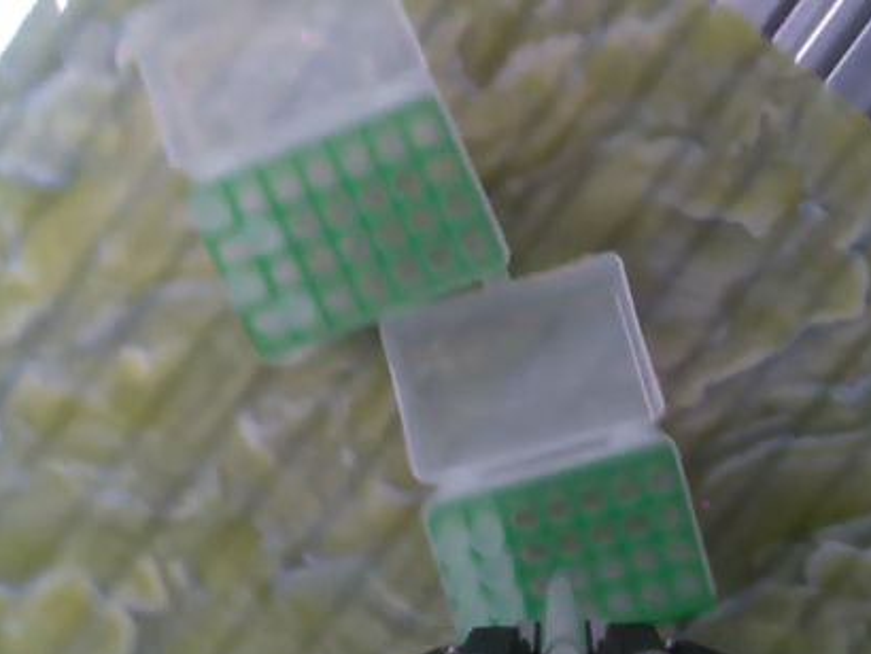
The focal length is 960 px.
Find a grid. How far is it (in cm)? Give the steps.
Location: (349, 230)
Opposite edges: (226, 280), (474, 179)
Size in the image = sqrt((474 - 226)^2 + (280 - 179)^2) = 268 px
Actual size ≈ 11.9 cm
Distance from the camera = focal length * actual size / size in the image = 960 * 11.9 / 268 = 42.6 cm
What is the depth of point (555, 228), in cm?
56.9
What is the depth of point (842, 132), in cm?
57.0
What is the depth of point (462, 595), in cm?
45.4
